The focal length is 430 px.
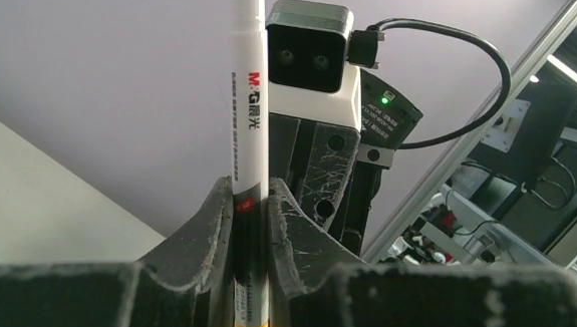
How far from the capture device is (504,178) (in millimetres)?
923

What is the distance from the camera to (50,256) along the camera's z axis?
595 millimetres

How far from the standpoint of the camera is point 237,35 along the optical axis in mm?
106

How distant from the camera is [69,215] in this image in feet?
2.30

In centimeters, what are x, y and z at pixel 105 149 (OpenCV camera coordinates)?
(-37.9, -2.8, 86.5)

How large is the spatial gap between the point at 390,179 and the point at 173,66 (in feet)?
1.61

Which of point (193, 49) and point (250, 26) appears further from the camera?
point (193, 49)

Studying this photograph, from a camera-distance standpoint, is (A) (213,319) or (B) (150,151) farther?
(B) (150,151)

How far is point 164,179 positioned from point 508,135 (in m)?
0.73

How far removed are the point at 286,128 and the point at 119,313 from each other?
0.18m

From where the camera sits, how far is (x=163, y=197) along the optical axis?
891mm

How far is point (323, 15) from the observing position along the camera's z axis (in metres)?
0.21

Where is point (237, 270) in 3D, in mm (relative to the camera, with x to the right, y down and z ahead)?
(-15, 30, 123)

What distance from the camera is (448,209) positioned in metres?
1.12

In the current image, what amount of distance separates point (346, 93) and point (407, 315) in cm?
20.0

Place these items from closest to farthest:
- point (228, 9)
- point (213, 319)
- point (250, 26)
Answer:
point (213, 319)
point (250, 26)
point (228, 9)

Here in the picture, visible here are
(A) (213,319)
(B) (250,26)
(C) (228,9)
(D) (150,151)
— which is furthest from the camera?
(D) (150,151)

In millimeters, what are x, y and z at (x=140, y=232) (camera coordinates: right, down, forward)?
(-279, 129, 802)

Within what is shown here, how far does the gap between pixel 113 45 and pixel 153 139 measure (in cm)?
20.3

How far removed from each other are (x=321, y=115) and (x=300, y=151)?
0.02 metres

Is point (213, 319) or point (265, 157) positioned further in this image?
point (265, 157)

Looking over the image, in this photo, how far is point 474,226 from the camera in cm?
102.9

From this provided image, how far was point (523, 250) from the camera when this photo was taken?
885mm
